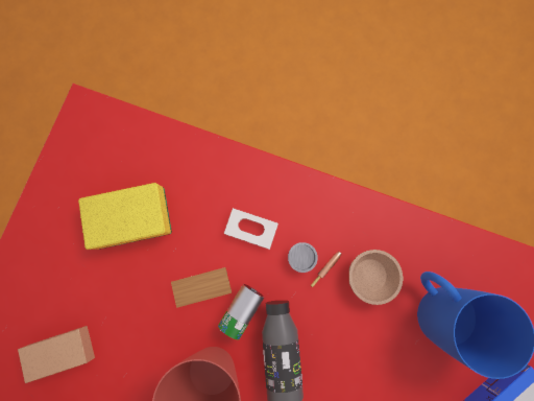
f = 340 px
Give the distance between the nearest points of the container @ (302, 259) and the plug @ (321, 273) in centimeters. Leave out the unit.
1.0
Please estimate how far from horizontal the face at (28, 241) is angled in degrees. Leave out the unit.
0
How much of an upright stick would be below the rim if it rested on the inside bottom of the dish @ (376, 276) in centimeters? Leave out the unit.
2.3
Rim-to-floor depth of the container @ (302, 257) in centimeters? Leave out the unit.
1.2
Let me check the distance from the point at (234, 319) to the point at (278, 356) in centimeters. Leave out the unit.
6.9
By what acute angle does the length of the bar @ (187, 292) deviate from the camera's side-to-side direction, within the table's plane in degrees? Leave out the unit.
15
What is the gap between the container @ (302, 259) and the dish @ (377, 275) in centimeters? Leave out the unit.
4.2
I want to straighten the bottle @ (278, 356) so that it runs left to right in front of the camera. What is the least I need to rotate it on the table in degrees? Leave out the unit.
85
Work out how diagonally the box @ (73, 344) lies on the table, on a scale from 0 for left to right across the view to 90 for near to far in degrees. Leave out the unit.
18
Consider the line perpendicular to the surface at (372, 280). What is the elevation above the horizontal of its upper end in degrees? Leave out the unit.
90
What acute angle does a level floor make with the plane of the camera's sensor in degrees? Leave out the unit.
7
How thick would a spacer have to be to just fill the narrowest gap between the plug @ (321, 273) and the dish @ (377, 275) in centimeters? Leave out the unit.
1.7
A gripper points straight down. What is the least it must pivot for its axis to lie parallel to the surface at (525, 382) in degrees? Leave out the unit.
90
